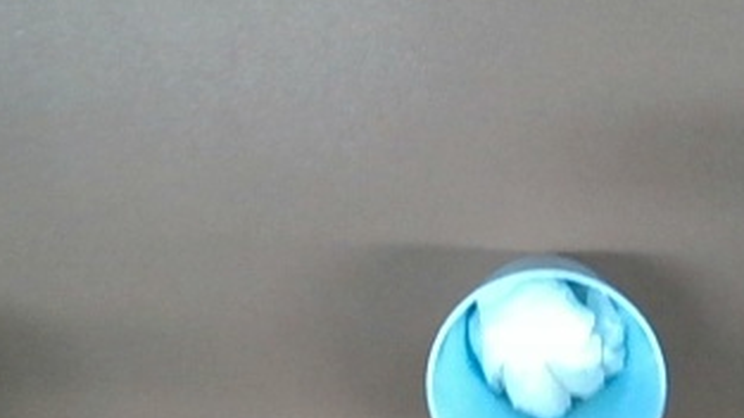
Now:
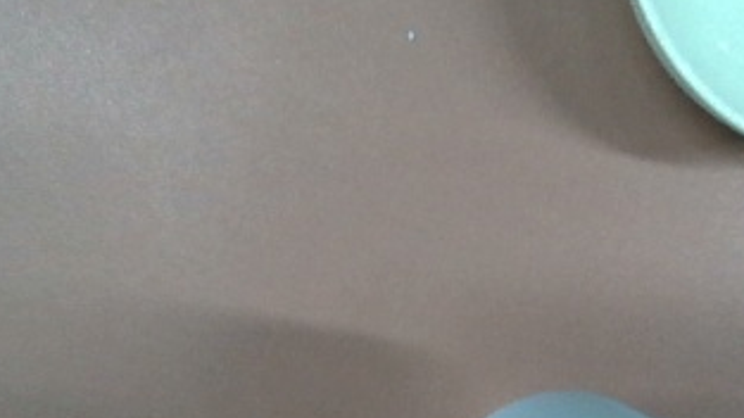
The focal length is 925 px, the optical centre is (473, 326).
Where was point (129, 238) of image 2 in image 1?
[640, 198]
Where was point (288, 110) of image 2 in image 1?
out of view
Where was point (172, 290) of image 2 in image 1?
[676, 234]
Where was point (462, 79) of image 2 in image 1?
out of view
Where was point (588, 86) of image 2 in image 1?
out of view
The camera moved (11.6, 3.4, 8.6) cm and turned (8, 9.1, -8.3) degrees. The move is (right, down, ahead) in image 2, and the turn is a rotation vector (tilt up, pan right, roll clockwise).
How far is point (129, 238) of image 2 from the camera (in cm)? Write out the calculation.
Same point in image 1: (640, 198)
Lens distortion: small
Corrected for the turn = (640, 198) rotated by (-8, -9.1, 8.3) degrees = (498, 343)
Disparity in x = 498 - 129 = 369 px
Pixels from centre = 498 - 473 = 25 px
Depth = (focal length * move right - pixels from centre * move ahead) / disparity = (925 * 11.6 - 25 * 8.6) / 369 = (10730 - 215) / 369 = 10515 / 369 = 28.5 cm
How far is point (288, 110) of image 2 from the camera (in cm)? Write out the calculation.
Same point in image 1: out of view, so can't triangulate
Depth ~ 28.2 cm
